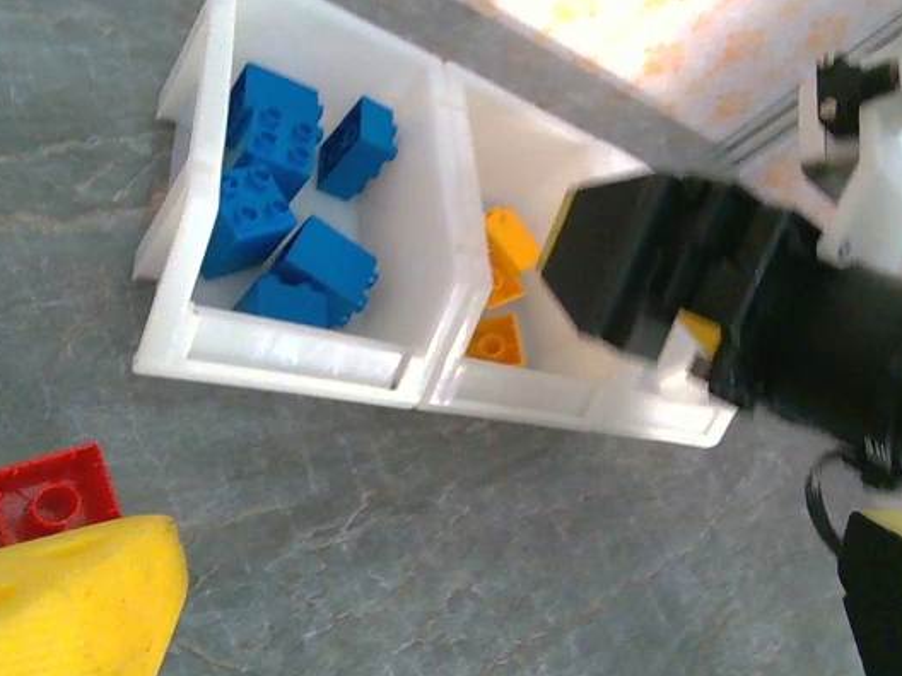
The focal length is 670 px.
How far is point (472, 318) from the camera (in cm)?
30.0
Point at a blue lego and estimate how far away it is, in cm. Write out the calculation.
Pixel: (361, 144)
Edges: (324, 191), (391, 109)
Apparent size = √((391 - 324)² + (191 - 109)²) = 106 px
Real size ≈ 5.7 cm
Depth = focal length · real size / apparent size = 670 · 5.7 / 106 = 36.0 cm
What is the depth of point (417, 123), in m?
0.345
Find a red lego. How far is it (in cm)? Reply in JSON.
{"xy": [57, 492], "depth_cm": 21.2}
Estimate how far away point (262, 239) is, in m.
0.289
